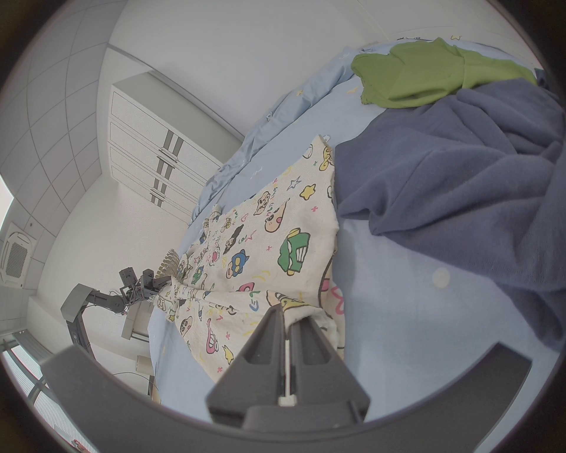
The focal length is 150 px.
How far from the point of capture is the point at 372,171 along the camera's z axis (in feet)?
0.35

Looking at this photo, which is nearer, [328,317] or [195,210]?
[328,317]

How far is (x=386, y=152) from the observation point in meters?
0.10

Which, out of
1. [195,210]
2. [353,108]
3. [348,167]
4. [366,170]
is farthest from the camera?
[195,210]

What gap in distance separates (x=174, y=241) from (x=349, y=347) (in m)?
2.96

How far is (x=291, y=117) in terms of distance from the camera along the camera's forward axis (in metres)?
0.48

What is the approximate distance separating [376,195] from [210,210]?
30.81 inches

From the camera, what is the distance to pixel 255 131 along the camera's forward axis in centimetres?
64.1

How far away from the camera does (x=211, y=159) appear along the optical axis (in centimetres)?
129.9

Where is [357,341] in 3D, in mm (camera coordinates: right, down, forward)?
(45, 68, 72)

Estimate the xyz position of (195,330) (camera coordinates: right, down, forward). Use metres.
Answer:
(-0.142, 0.169, 0.198)

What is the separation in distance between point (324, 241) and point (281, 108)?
0.64 meters

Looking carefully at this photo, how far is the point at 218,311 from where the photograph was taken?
0.18 metres

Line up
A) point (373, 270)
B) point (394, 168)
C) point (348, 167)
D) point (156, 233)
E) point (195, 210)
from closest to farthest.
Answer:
point (394, 168) < point (373, 270) < point (348, 167) < point (195, 210) < point (156, 233)

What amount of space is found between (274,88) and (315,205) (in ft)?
5.23

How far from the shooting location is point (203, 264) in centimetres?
33.9

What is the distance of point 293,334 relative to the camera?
0.203ft

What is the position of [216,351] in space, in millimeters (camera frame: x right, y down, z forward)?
(-77, 147, 140)

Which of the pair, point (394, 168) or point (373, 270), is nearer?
point (394, 168)

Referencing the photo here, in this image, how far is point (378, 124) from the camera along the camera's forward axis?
0.14 metres

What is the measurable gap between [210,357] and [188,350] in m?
0.11

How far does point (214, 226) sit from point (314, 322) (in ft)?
1.36

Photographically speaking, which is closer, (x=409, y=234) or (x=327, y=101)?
(x=409, y=234)
